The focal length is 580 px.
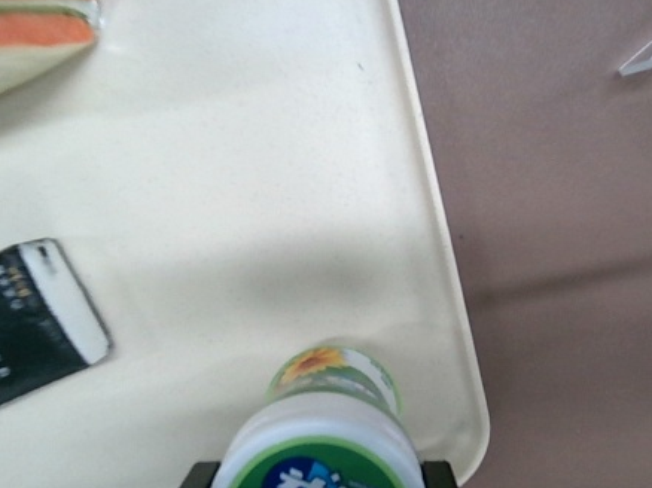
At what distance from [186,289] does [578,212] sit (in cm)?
16.4

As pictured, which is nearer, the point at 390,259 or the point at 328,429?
the point at 328,429

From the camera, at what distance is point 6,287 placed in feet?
0.739

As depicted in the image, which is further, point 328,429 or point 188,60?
point 188,60

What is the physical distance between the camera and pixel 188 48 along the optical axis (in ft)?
0.756

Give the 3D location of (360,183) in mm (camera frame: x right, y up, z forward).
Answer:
(14, 24, 231)

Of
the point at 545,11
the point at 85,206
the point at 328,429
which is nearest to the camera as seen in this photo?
the point at 328,429

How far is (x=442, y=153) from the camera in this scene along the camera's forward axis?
8.98 inches

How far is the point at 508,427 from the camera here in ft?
0.792

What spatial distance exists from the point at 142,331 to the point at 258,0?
0.467ft

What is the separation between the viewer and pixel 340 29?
0.224m

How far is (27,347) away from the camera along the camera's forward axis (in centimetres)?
22.8

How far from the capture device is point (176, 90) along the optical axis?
233mm

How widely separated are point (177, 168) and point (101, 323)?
76 millimetres

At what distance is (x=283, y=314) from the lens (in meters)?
0.242

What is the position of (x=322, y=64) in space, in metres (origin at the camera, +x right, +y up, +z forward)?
(-0.001, 0.069, 0.226)

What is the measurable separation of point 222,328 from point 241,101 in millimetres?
93

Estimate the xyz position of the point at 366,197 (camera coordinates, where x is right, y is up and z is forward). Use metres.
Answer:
(0.017, 0.019, 0.232)

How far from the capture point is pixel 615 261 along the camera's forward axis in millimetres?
227

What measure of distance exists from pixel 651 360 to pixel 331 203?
0.150 metres

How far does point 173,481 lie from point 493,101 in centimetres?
21.5

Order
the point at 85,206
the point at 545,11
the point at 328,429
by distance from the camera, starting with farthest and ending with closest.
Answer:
1. the point at 85,206
2. the point at 545,11
3. the point at 328,429
